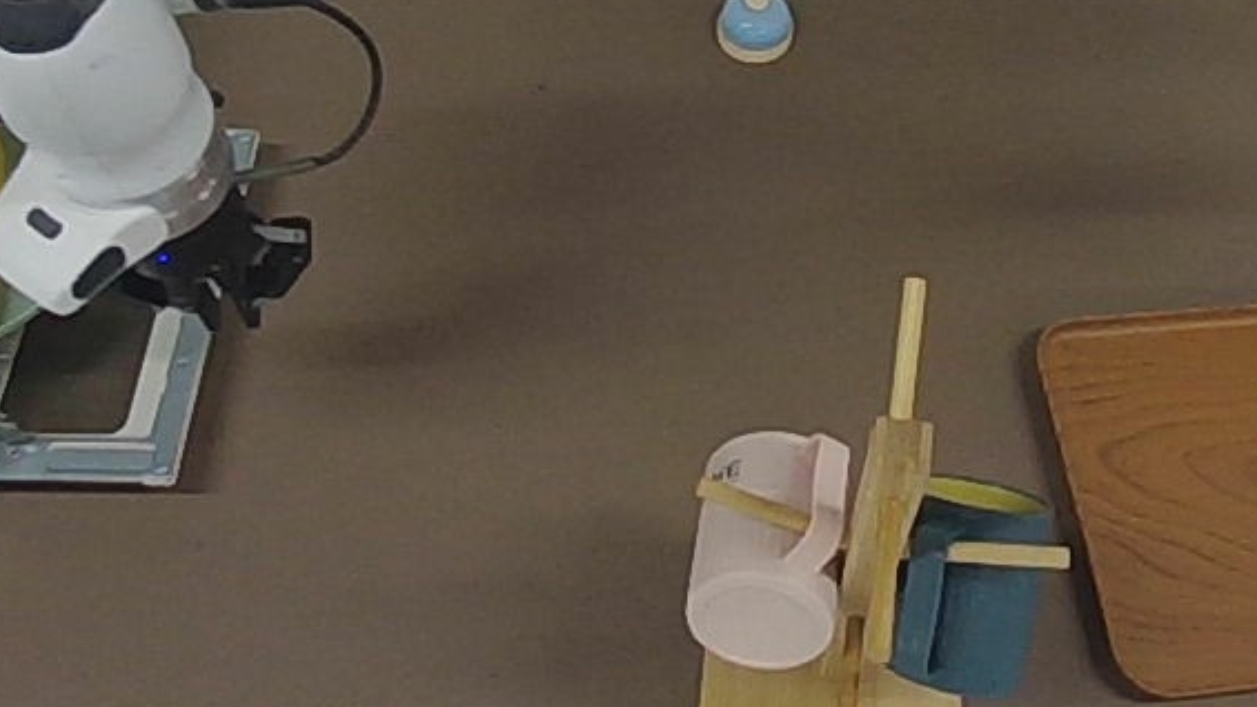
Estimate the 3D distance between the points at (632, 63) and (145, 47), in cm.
56.9
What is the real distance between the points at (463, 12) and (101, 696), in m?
0.59
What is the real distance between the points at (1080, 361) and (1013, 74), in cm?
27.7
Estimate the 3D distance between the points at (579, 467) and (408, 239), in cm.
23.4
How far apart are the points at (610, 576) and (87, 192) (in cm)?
41.4
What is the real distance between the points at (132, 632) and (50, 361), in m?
0.21
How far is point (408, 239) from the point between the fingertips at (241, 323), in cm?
17.6
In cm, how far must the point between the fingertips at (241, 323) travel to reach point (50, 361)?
18.1
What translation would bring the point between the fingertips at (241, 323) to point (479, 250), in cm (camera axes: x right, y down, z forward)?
12.9, -4.0, 14.8
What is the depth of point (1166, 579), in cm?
88.5
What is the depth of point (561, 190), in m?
1.07
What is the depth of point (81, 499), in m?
0.91
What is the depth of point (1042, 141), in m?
1.10
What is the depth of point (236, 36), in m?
1.15
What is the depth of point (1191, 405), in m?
0.96
